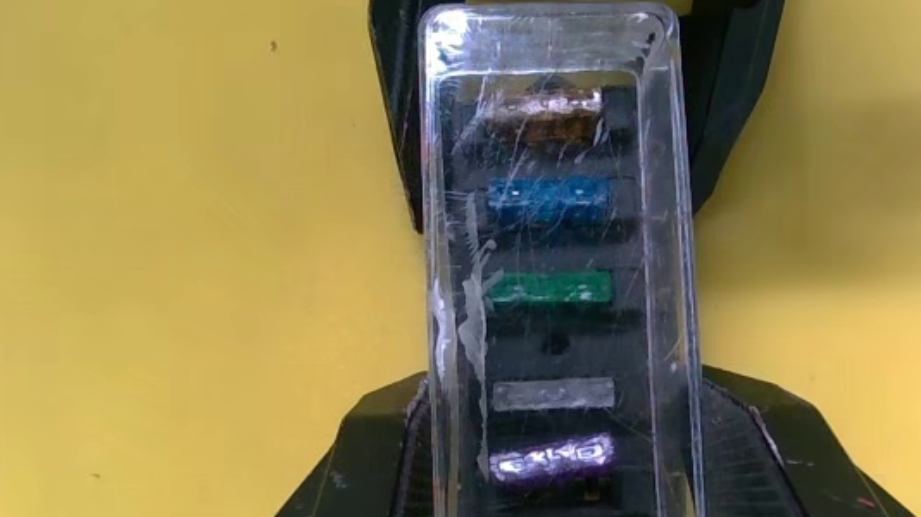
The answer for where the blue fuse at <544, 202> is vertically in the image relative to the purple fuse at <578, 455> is up.
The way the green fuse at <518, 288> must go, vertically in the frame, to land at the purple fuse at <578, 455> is down.
